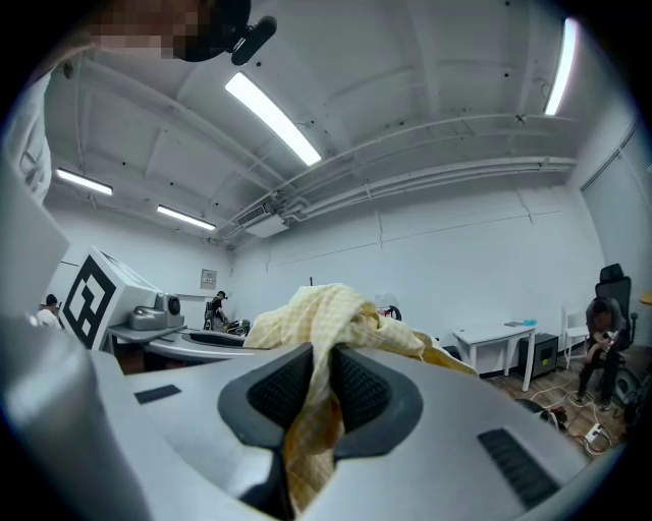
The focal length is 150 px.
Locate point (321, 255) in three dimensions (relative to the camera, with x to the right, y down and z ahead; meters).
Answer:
(-0.088, -0.178, 2.763)

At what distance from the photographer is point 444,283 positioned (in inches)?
67.17

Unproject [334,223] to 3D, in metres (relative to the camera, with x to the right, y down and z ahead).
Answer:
(0.155, -0.787, 2.769)

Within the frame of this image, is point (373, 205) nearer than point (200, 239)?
Yes

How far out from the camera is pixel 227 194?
2666 millimetres

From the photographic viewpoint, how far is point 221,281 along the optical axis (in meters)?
3.944

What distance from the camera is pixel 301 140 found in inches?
49.77

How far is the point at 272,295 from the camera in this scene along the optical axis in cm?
315.2

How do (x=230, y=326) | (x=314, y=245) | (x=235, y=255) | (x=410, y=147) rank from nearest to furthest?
(x=410, y=147)
(x=230, y=326)
(x=314, y=245)
(x=235, y=255)

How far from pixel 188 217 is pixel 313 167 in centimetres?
241.1

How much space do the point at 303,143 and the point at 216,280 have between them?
417.2cm

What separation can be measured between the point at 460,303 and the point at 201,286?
534.4cm

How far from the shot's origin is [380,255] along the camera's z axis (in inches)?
87.68

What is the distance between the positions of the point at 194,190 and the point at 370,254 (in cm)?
358.8

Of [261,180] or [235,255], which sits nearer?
[261,180]

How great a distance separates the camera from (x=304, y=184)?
2.769 meters

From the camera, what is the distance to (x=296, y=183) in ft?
8.924

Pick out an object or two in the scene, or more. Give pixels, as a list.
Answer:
- yellow garment [326, 325]
